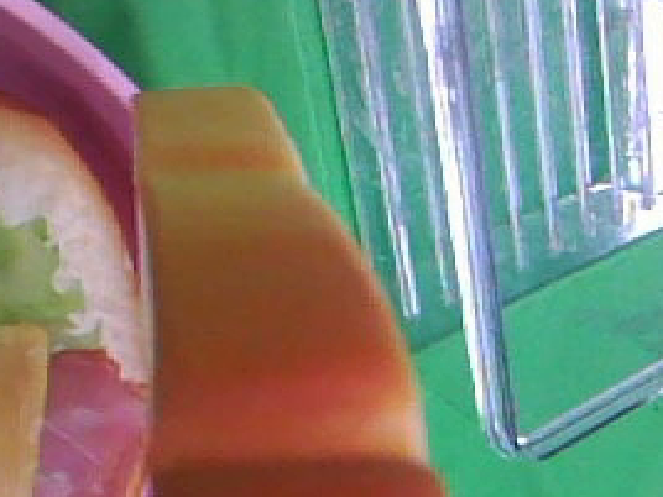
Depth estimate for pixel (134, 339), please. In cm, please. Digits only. 21.4
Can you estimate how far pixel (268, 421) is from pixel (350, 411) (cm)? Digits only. 0.6
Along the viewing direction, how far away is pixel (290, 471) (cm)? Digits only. 7.6
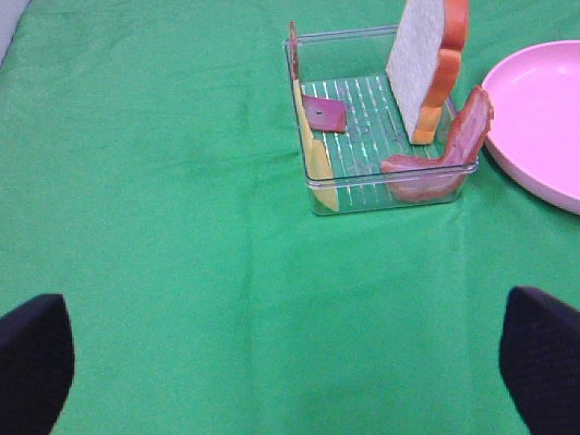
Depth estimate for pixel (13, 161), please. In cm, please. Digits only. 49.7
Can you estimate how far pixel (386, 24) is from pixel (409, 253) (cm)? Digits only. 30.7
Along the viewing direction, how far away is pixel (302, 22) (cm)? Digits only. 61.2
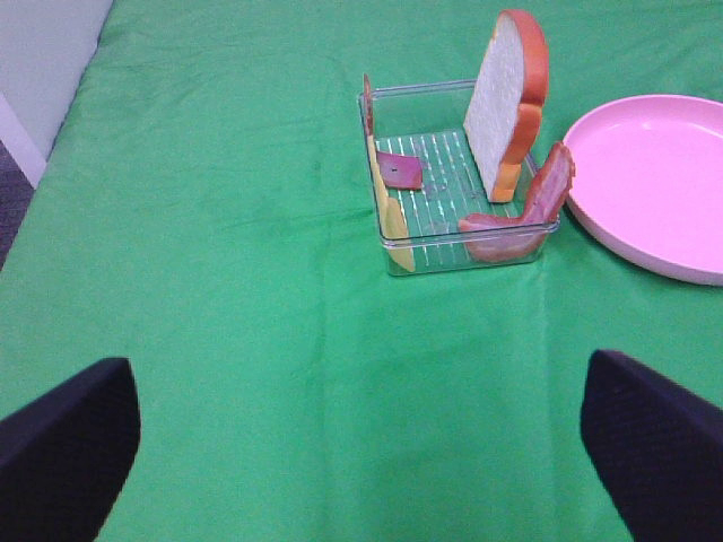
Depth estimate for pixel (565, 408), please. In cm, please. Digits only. 37.1
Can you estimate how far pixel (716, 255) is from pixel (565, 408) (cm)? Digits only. 18.7
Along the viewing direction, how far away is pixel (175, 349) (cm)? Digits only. 41.3
